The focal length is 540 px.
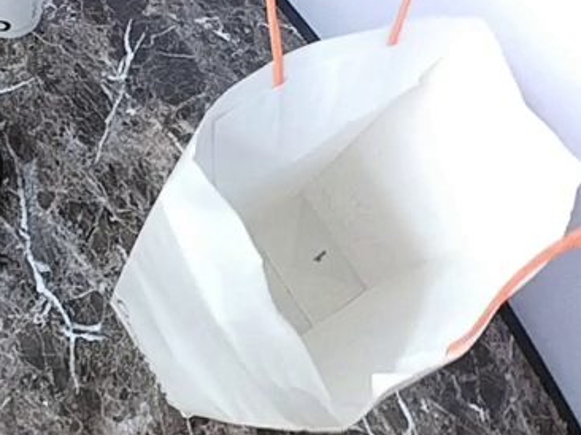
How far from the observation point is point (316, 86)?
248 mm

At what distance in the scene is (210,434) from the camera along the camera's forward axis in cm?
40.8

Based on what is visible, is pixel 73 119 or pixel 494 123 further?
pixel 73 119

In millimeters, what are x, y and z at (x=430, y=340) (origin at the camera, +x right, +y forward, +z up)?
(63, 233, -54)

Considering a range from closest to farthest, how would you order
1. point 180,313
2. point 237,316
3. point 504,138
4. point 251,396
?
1. point 237,316
2. point 251,396
3. point 180,313
4. point 504,138

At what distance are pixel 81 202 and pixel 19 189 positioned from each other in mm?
55

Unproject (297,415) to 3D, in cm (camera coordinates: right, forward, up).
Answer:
(0.4, 20.0, -7.6)

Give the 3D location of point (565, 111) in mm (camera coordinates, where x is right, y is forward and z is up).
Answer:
(248, 440, 92)

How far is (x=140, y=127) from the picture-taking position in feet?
1.575

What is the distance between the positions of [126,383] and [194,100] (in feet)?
0.889

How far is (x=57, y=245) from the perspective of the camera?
41.5 cm

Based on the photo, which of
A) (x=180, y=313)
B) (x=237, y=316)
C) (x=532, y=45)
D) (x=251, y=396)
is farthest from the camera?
(x=532, y=45)

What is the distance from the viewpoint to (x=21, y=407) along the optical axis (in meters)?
0.360

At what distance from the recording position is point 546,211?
262 mm

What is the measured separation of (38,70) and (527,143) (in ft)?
1.384

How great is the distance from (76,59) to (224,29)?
0.164 m

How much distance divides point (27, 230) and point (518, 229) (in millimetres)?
363

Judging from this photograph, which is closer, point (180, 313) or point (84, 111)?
point (180, 313)

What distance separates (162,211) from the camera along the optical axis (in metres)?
0.211

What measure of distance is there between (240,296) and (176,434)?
25.8cm

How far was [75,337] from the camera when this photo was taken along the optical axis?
39.5 cm

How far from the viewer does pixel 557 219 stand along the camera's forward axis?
0.254m
